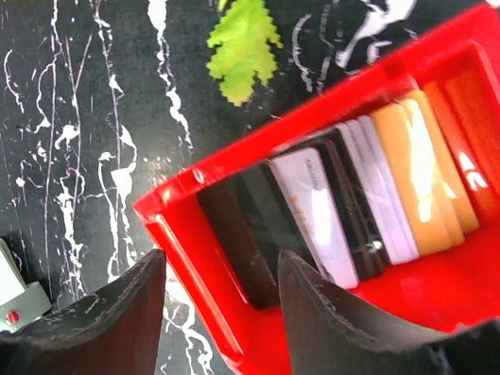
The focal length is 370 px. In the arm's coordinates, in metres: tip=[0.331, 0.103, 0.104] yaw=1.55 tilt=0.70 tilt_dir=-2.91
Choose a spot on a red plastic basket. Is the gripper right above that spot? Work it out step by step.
Red plastic basket: at (457, 60)
Going straight down, the gripper lands at: (253, 218)
Offset right in the picture ~ 0.086 m
Offset up in the picture ~ 0.076 m
Picture right, in the arm's axes = (cos(yaw), sin(yaw)) = (cos(1.55), sin(1.55)) = (0.021, 1.000)
Picture up, in the arm's axes = (-sin(yaw), cos(yaw)) = (-1.000, 0.021)
Move = offset right * picture right + offset up * picture up = 0.086 * (0.021, 1.000) + 0.076 * (-1.000, 0.021) = (-0.074, 0.088) m
New position = tip + move = (0.331, 0.103) + (-0.074, 0.088) = (0.257, 0.191) m
Distance to move = sqrt((-0.074)**2 + 0.088**2) = 0.115 m
Lined up (within 0.02 m)? 0.115 >= 0.02, so no
